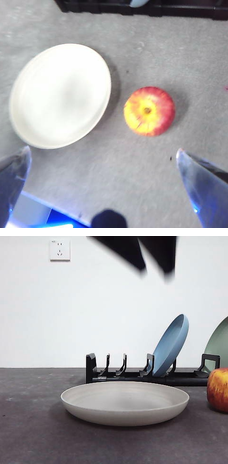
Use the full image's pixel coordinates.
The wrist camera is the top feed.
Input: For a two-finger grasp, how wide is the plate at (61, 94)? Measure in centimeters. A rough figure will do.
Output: 20 cm
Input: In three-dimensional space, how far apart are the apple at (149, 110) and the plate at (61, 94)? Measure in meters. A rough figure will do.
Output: 0.19 m
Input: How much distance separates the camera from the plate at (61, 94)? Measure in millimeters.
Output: 411 mm
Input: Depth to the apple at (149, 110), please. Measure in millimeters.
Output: 287 mm
